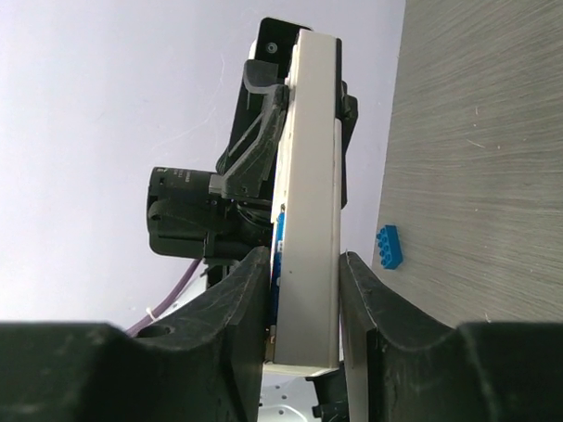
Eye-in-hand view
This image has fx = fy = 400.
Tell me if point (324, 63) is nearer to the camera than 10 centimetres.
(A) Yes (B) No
B
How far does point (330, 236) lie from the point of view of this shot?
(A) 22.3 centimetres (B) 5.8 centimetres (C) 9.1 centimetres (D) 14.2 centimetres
D
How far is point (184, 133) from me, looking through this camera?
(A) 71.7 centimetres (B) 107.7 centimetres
A
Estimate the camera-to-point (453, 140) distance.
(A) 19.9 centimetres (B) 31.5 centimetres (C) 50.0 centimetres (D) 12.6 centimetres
C
